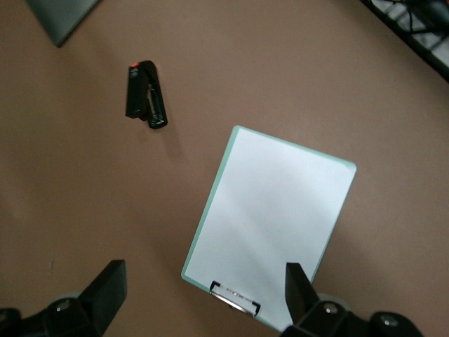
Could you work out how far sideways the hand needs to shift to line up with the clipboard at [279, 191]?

Best guess: 4.2 in right.

